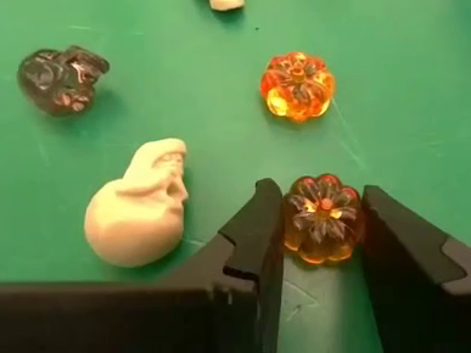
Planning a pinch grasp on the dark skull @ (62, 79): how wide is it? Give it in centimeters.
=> I'd say 2.1 cm.
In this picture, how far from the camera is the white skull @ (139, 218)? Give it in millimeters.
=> Maybe 88 mm.
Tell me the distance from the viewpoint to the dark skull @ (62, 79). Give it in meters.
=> Close to 0.106 m.
